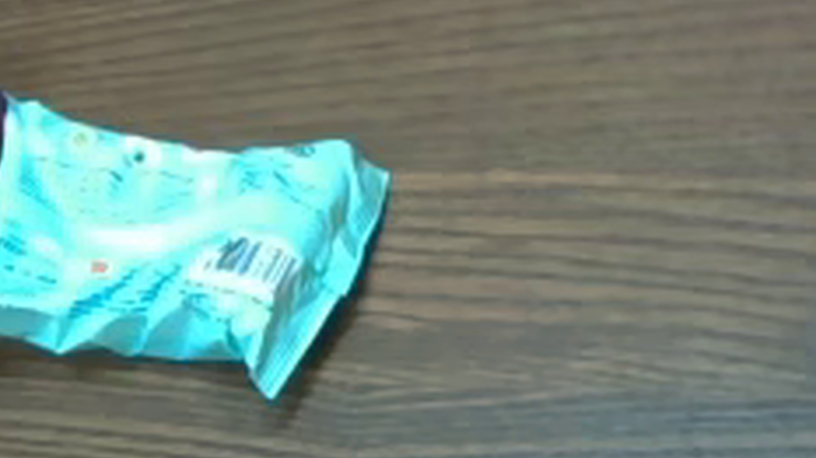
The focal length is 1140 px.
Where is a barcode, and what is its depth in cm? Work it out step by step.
Pixel: (253, 263)
Endpoints: (212, 255), (294, 275)
Span in pixels = sqrt((294 - 212)^2 + (275 - 255)^2) = 84 px
True span ≈ 2.3 cm
Distance from the camera = focal length * true span / span in pixels = 1140 * 2.3 / 84 = 31.2 cm
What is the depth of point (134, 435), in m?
0.313
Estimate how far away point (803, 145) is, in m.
0.312
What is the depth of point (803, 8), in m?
0.337
